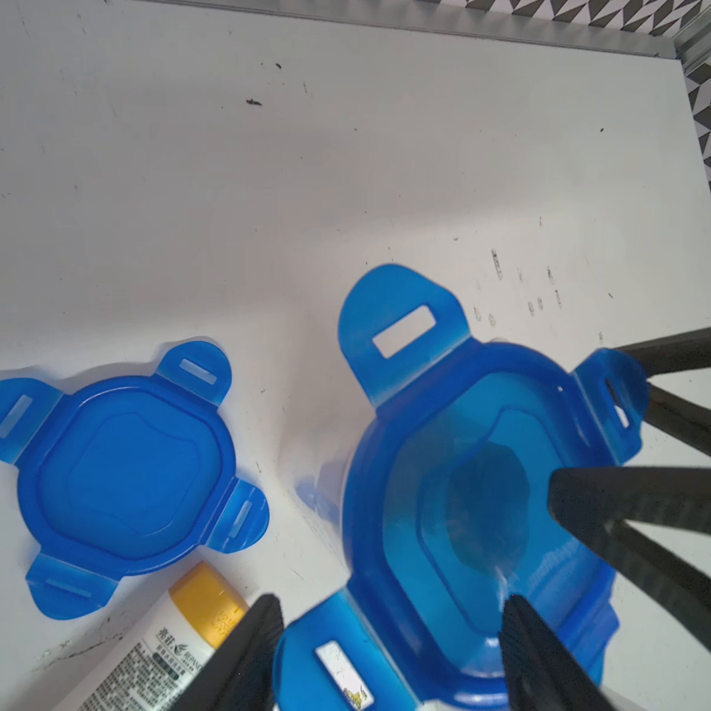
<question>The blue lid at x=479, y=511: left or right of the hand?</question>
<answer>Right.</answer>
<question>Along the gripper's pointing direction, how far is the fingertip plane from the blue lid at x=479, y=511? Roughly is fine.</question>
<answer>About 2 cm.</answer>
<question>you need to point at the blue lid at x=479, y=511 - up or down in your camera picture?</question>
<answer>Up.</answer>
